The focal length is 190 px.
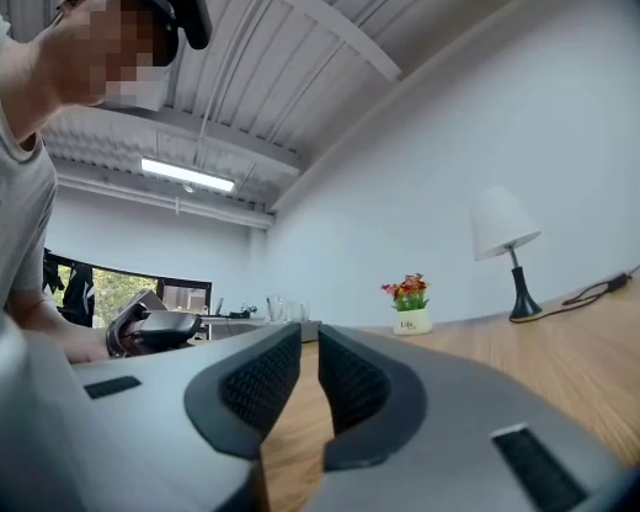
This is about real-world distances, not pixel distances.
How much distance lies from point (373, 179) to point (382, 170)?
114 millimetres

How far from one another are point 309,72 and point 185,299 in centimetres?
391.1

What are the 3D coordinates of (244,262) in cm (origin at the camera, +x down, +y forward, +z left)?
(15.7, 362.0, 153.9)

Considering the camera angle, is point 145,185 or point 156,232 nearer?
point 145,185

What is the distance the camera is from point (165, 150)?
1.99m

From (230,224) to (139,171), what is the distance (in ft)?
6.64

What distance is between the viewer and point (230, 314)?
2.30 m

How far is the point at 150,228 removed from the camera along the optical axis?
2610mm

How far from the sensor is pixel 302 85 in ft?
4.86

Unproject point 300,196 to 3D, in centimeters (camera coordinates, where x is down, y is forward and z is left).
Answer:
(-87.9, 263.3, 27.6)

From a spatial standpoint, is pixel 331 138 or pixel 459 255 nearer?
pixel 459 255

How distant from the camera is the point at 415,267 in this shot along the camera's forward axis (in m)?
1.25

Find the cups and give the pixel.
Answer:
(277,309)

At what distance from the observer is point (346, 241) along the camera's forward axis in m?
1.81

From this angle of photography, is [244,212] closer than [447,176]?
No

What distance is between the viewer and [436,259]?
1131 millimetres

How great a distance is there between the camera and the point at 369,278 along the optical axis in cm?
155.1

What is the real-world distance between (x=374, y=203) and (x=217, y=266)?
3.08 m
